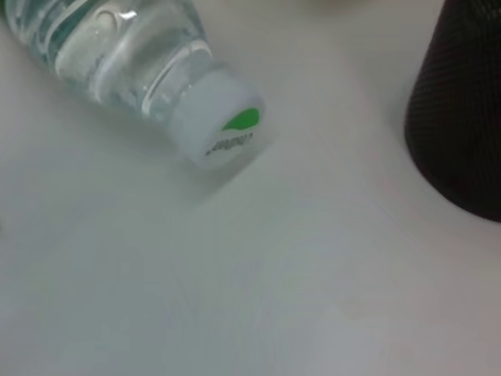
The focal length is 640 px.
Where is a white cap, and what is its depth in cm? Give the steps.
Position in the image: (217, 117)
Edge pixels: (183, 152), (248, 87)
Size in pixels = sqrt((248 - 183)^2 + (152 - 87)^2) = 92 px
Real size: about 3.1 cm
Depth = focal length * real size / size in pixels = 640 * 3.1 / 92 = 21.6 cm
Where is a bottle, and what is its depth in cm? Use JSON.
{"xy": [130, 48], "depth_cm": 21.9}
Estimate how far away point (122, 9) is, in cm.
22.0
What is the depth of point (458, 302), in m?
0.220
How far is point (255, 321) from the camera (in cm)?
22.7
